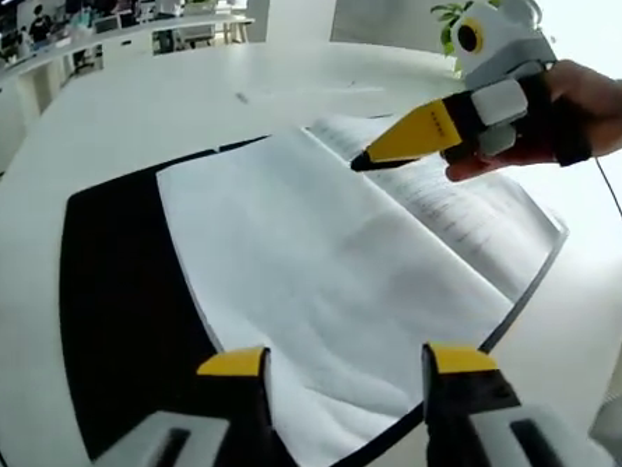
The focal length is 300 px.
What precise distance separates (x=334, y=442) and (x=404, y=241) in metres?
0.155

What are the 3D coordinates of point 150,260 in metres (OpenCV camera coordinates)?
(-0.122, 0.022, 0.199)

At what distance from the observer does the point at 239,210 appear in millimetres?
241

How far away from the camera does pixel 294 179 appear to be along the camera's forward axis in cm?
27.3

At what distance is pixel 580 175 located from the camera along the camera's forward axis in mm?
389

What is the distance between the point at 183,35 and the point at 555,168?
437.0cm

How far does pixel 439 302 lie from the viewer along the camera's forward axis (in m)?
0.184

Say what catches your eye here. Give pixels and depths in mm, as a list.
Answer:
- page (312, 256): 211 mm

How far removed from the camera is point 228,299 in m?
0.182

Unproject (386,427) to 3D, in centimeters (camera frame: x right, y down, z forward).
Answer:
(3.6, 10.4, 12.9)

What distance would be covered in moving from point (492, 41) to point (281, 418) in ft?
0.899

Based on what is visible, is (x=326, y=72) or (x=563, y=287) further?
(x=326, y=72)

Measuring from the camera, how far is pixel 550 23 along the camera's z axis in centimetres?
124.5

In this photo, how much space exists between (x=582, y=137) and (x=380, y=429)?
0.746 ft

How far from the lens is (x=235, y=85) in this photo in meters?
0.486

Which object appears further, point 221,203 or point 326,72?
point 326,72

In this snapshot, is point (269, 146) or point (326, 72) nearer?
point (269, 146)

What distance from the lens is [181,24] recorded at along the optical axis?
1.714 metres
